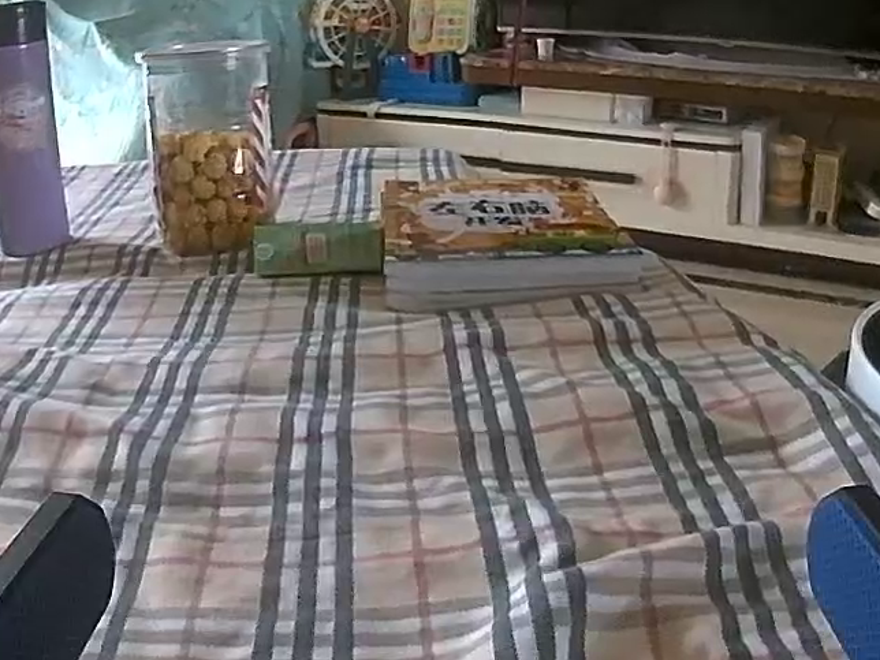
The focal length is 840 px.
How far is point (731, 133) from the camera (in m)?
1.838
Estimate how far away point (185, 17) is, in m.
2.189
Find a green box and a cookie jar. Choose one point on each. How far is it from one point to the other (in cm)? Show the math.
Green box: pixel (317, 249), depth ≈ 54.8 cm
Cookie jar: pixel (207, 149), depth ≈ 58.6 cm
Offset in the image plane ≈ 11.5 cm
Depth offset = 58.6 − 54.8 = 3.8 cm
Distance = √(offset in the image plane² + depth offset²) = √(11.5² + 3.8²) = 12.1 cm
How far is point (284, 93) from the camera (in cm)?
221.4
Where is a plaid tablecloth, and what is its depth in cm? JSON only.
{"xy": [313, 481], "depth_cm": 32.9}
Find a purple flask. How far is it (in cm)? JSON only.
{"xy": [18, 130], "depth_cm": 57.9}
